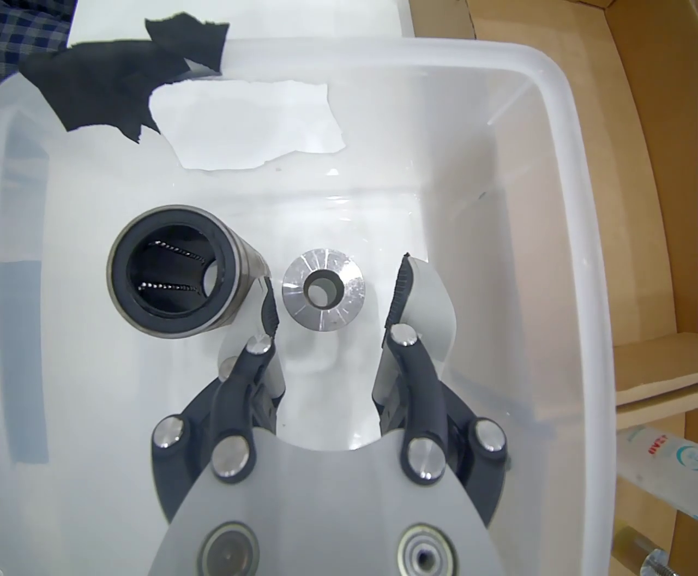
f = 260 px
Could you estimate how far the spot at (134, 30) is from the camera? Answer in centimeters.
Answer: The spot at (134, 30) sits about 18 centimeters away.
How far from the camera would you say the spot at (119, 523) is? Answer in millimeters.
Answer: Its depth is about 147 millimeters.
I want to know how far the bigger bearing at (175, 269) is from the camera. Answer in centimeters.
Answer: 13 centimeters.
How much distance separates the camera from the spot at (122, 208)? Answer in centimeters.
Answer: The depth is 15 centimeters.
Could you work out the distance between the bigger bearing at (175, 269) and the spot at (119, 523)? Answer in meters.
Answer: Close to 0.17 meters.
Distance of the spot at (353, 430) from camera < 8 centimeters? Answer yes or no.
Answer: No
